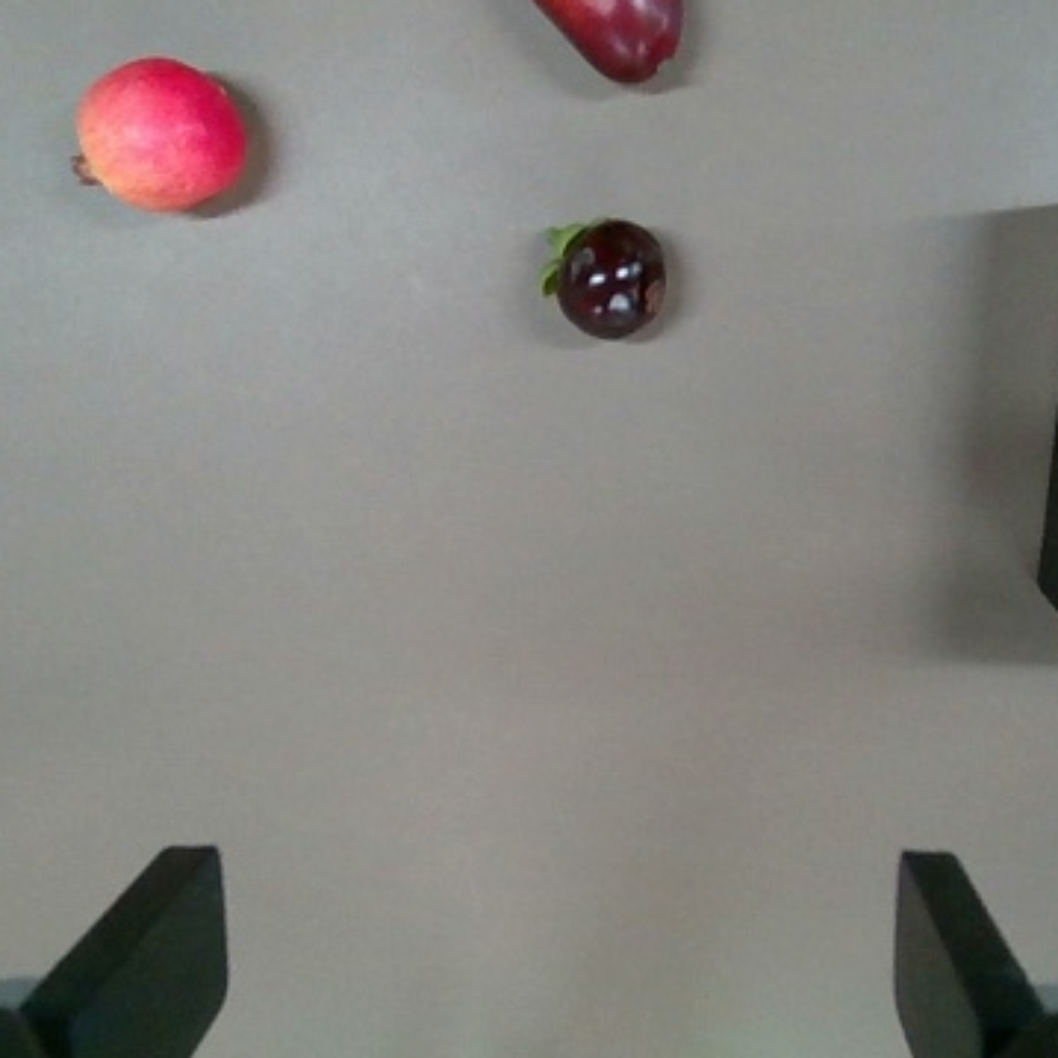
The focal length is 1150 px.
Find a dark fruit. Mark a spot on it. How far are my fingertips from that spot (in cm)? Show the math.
Where the fingertips would meet: pixel (559, 909), depth ≈ 16.4 cm
Dark fruit: pixel (605, 275), depth ≈ 57.5 cm
Ahead = object depth - fingertip depth = 57.5 - 16.4 = 41.1 cm
Right of the fingertips ≈ -0.3 cm
Down from the fingertips ≈ -16.4 cm
Total distance = √(ahead² + right² + down²) = √(41.1² + (-0.3)² + (-16.4)²) = 44.3 cm
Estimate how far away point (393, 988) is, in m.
0.702
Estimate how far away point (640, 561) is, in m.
0.653
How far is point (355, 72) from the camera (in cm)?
61.4
